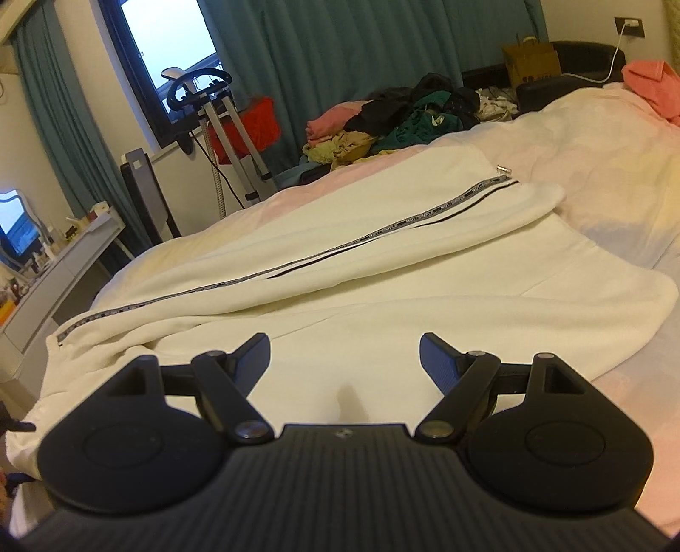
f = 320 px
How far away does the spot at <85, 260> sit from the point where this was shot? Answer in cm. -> Its depth is about 122.8 centimeters.
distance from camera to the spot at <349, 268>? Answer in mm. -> About 345 millimeters from the camera.
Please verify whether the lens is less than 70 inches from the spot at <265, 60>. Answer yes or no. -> yes
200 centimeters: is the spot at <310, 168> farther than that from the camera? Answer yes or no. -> no
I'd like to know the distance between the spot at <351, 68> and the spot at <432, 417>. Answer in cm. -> Best guess: 160.5 centimeters.
